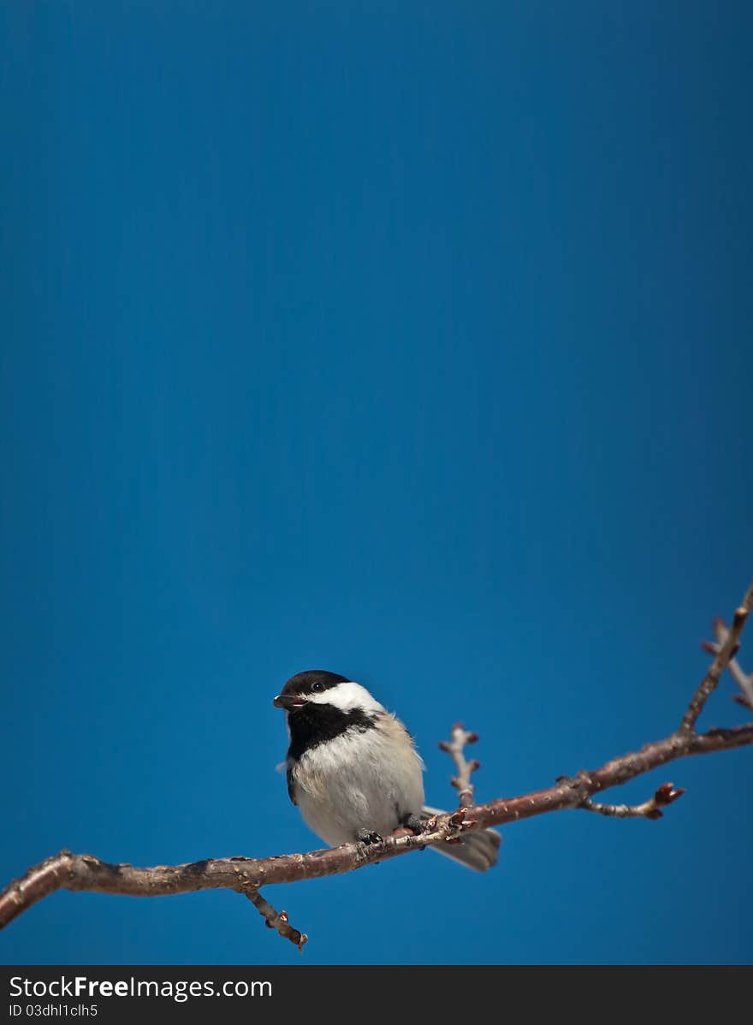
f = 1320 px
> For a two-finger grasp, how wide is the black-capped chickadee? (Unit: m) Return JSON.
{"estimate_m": 0.062}
